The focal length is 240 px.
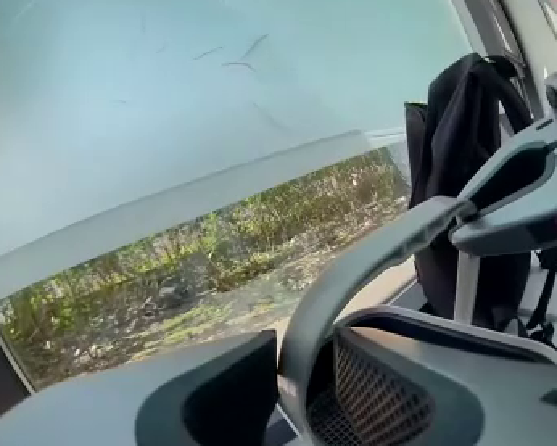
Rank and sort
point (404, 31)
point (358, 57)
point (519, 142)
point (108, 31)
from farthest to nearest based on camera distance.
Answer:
point (404, 31) → point (358, 57) → point (108, 31) → point (519, 142)

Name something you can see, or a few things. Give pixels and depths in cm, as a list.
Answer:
- handle (340, 285): 10.6 cm

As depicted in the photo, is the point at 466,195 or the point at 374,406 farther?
the point at 466,195

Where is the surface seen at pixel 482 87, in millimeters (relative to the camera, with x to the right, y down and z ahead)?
(280, -188, 242)

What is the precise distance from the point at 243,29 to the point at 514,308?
0.651 meters

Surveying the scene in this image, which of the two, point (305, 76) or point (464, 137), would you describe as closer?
point (464, 137)

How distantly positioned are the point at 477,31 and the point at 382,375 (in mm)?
1349

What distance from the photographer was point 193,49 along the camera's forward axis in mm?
308

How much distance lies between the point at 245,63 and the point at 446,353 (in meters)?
0.419

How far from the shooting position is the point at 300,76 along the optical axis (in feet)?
1.247

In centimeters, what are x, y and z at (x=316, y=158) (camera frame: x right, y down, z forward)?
(6.3, -10.9, 39.6)

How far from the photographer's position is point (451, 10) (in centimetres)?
67.5

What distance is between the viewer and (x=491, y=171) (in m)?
0.143

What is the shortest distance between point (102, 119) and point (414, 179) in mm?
487

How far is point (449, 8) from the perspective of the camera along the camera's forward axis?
2.198 feet

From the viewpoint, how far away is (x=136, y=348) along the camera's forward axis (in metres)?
1.029

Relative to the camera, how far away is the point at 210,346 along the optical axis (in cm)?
8.8

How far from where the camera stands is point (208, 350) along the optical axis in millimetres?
86
